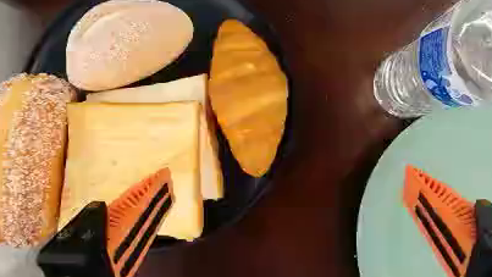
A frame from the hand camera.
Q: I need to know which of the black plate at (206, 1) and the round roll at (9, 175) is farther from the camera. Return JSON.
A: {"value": "black plate"}
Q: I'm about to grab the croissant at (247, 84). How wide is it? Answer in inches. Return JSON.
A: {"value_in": 2.5}
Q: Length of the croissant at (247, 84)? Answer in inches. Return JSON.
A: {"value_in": 5.0}
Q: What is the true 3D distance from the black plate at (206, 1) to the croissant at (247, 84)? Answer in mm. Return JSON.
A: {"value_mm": 109}
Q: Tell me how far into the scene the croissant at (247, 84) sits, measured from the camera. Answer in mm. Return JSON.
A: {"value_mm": 236}
